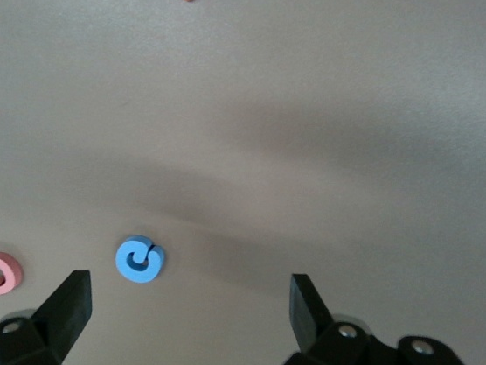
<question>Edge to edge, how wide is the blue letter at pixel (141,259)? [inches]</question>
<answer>about 1.3 inches</answer>
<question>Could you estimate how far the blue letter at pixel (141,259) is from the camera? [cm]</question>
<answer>about 23.0 centimeters</answer>
